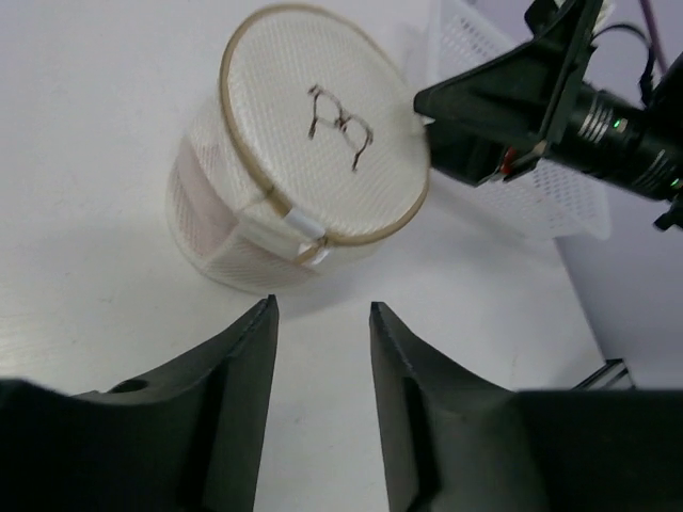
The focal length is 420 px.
Which of the bag at (311, 161) and the tan zip at (403, 222) is at the front, depth-wise?
The bag.
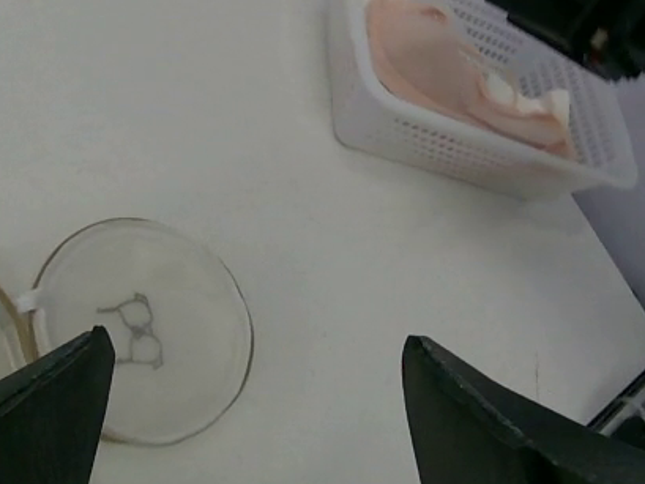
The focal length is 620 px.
Which of the spot at (566, 71) and the spot at (450, 475) is at the front, depth-wise?
The spot at (450, 475).
